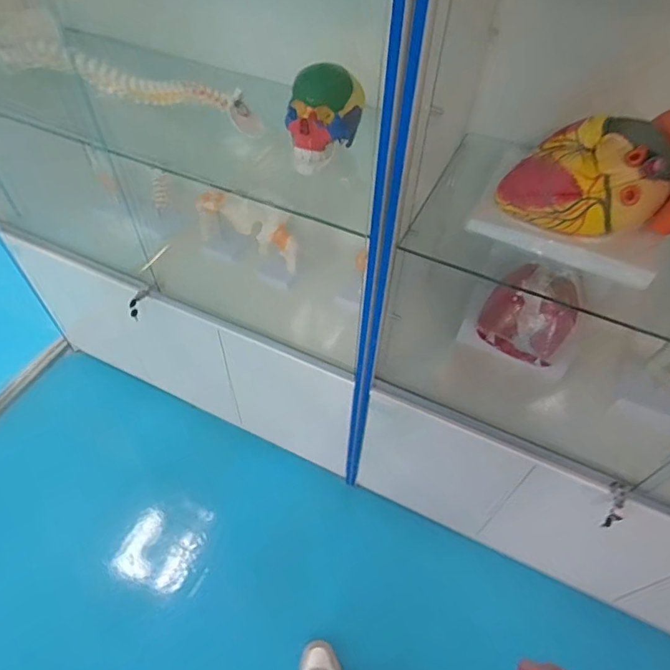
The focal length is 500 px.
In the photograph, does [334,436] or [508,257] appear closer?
[508,257]

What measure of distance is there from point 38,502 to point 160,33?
148.4cm

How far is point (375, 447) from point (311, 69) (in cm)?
102.8

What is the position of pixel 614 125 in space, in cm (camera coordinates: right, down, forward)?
(40.3, -30.2, 73.5)

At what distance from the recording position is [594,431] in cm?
122.0

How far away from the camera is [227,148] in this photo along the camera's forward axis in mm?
1440

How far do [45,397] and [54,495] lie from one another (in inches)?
13.20

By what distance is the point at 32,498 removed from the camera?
5.341 ft

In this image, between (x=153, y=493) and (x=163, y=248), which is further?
(x=153, y=493)

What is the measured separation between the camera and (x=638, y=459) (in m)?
1.159

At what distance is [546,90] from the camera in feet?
3.642

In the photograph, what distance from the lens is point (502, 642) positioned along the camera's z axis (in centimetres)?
136.5

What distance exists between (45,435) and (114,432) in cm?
21.8

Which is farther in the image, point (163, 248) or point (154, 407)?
point (154, 407)

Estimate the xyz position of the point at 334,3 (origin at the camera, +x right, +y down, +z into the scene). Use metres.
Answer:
(-0.003, -0.747, 1.139)

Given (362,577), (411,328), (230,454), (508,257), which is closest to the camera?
(508,257)

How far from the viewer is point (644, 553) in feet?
3.535

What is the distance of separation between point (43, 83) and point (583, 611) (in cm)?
194.8

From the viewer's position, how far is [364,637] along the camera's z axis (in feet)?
4.697

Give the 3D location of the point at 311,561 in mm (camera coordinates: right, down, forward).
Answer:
(-74, 699, 1525)

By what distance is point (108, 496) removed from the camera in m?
1.706

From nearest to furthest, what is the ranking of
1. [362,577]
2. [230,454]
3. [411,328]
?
[411,328] → [362,577] → [230,454]

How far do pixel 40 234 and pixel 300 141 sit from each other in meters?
0.945
